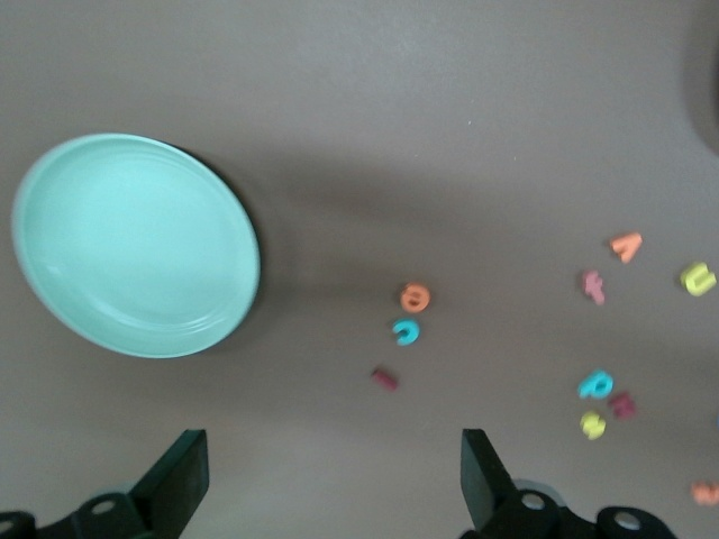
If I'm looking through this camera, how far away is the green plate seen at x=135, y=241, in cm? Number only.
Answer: 38.0
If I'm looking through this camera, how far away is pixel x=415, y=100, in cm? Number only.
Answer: 34.5
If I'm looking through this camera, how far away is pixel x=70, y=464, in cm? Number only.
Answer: 48.0
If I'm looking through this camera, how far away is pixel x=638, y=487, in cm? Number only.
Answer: 49.7
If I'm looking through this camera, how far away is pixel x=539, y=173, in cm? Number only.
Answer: 36.7
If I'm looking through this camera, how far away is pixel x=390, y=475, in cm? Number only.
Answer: 48.9
